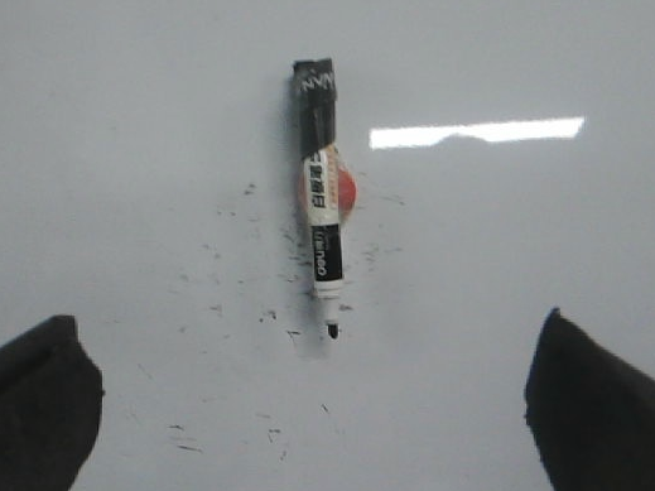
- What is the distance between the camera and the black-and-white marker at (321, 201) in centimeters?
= 29.7
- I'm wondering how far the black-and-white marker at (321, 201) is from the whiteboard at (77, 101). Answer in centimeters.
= 13.9
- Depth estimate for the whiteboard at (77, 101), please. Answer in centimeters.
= 31.8
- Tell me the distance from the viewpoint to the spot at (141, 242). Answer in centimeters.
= 32.7
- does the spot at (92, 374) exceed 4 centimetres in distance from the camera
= Yes.
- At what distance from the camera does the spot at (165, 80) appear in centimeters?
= 31.7
